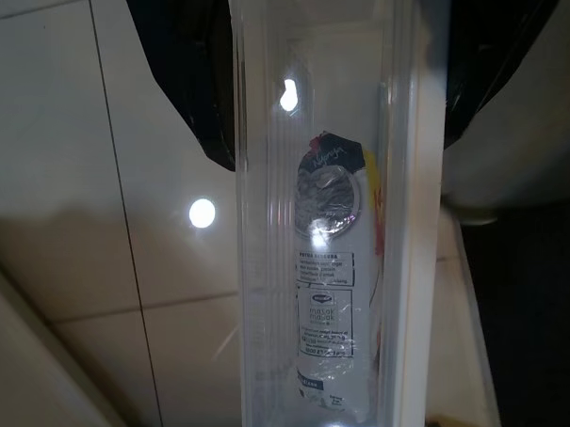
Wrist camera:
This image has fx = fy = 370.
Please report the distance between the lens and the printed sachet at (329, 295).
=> ~13.0cm
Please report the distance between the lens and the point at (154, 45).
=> ~7.1cm
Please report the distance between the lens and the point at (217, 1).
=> ~7.1cm
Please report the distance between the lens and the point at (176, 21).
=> ~6.7cm
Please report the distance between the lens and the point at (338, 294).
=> ~13.0cm
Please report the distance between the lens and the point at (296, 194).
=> ~12.9cm
